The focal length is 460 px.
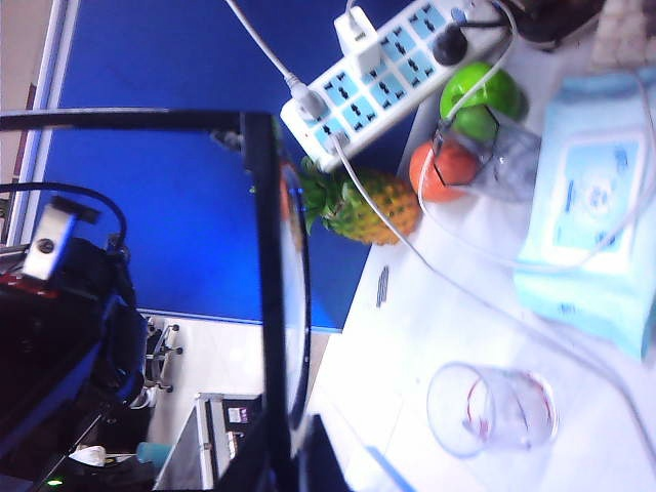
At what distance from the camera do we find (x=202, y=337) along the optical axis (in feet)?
13.17

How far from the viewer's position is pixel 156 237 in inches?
23.01

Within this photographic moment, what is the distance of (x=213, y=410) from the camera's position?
2.35m

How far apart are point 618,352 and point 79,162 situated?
0.57m

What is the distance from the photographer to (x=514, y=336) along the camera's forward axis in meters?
0.48

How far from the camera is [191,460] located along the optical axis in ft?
7.44

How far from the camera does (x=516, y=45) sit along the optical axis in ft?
1.81

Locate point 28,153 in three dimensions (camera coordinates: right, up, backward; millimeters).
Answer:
(-329, 98, -504)

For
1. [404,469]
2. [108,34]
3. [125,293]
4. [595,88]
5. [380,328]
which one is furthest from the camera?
[380,328]

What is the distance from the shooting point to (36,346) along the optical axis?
7.36 inches

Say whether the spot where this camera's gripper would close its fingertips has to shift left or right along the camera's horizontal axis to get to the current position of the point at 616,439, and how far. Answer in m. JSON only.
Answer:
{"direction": "right", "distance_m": 0.236}

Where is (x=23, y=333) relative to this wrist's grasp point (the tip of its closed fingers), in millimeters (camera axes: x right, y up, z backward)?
(-115, 2, -90)

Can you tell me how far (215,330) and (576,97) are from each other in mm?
3640

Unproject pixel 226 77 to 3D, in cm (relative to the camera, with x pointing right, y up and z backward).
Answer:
(-13.0, 20.1, -56.3)

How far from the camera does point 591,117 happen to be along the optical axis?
1.313 ft

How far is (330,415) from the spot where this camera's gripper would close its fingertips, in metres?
0.70

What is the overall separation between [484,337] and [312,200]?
0.837ft

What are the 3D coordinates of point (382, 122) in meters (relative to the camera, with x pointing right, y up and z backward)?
(0.060, 0.149, -0.568)

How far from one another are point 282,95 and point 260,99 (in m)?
0.03

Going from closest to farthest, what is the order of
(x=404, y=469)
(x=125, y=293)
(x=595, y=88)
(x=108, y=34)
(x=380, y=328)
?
(x=125, y=293) < (x=595, y=88) < (x=108, y=34) < (x=404, y=469) < (x=380, y=328)

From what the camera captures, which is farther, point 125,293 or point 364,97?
point 364,97

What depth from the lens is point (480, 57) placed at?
55.4 cm

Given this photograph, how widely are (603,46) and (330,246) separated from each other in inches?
16.40

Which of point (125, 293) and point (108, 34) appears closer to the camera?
point (125, 293)

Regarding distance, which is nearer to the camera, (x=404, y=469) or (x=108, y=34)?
(x=108, y=34)

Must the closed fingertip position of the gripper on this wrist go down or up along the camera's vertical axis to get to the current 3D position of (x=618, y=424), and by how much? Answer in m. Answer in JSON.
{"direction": "down", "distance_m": 0.108}

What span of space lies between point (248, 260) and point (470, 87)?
35.7cm
